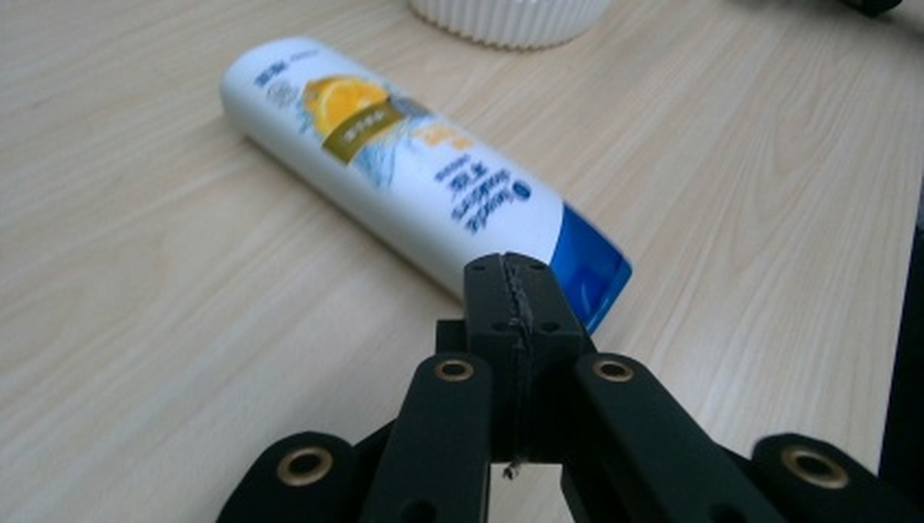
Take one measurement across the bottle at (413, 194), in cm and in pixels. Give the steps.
Real span: about 5.0 cm
Opposite edges: (383, 238), (460, 130)
Span in pixels = sqrt((460 - 383)^2 + (238 - 130)^2) = 133 px
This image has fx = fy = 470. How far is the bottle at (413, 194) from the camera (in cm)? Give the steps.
Depth = focal length * real span / span in pixels = 470 * 5.0 / 133 = 17.7 cm
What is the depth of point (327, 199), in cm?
19.5
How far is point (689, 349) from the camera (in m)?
0.183
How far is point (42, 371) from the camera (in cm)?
14.3
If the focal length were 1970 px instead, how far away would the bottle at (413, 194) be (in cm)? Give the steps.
Depth = focal length * real span / span in pixels = 1970 * 5.0 / 133 = 74.1 cm
